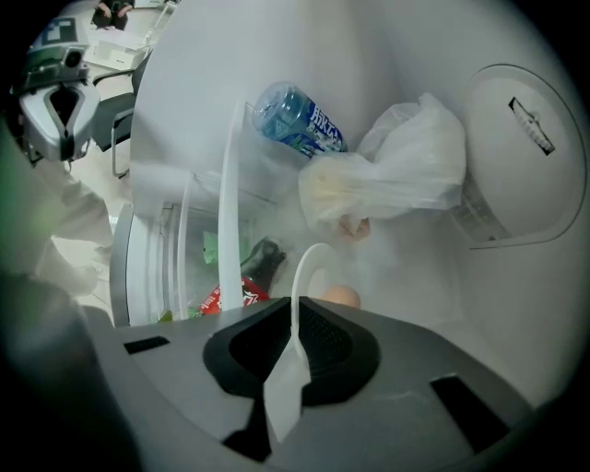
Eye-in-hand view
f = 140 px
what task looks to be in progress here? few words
moving items in a fridge
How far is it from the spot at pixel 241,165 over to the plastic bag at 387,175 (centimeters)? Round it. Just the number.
28
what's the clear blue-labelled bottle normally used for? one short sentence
It's normally used to hold a drink.
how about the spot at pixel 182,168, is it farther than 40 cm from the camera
no
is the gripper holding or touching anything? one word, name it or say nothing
spoon
